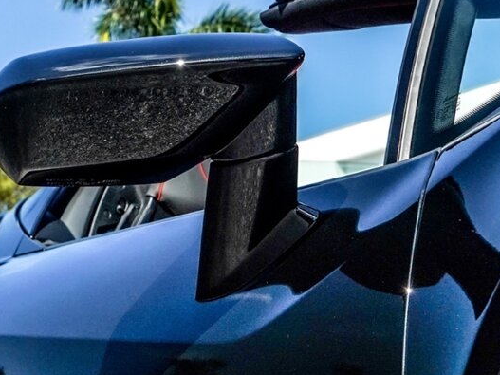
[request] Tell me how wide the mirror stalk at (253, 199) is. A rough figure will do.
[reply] Roughly 0.1 m.
